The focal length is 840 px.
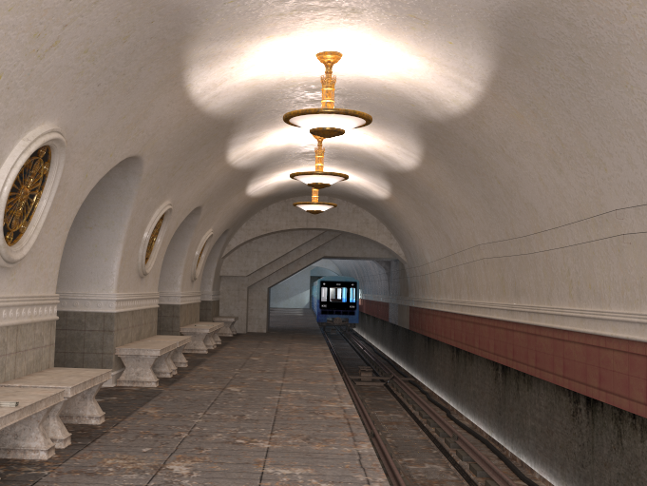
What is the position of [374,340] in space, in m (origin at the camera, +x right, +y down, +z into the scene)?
(2.22, 4.22, 37.10)

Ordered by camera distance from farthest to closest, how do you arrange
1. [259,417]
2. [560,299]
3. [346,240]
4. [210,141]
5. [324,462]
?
[346,240], [210,141], [560,299], [259,417], [324,462]

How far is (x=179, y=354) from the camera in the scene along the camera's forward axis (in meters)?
14.1

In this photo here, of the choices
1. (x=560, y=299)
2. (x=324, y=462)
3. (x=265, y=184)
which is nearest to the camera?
(x=324, y=462)

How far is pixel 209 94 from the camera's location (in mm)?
9803

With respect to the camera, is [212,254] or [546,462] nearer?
[546,462]

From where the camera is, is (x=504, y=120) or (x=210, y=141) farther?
(x=210, y=141)

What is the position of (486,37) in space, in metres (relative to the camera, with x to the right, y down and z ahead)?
(1.48, -1.87, 7.70)

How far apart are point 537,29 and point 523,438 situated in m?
7.11

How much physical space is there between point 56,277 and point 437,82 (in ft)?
15.5

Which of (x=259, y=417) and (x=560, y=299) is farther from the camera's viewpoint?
(x=560, y=299)

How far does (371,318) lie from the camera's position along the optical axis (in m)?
39.4

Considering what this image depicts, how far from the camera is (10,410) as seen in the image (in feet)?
17.9

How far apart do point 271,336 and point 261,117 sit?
41.7 feet

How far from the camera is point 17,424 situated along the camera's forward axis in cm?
644

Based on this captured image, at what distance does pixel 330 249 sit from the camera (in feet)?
86.1

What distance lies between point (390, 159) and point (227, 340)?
8.14m

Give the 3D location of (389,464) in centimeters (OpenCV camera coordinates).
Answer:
(84, 287, 1111)

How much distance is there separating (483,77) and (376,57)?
1.33 metres

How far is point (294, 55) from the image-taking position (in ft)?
30.9

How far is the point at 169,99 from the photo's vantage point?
899 centimetres

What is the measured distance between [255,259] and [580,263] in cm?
1596

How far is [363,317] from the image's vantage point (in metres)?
44.3
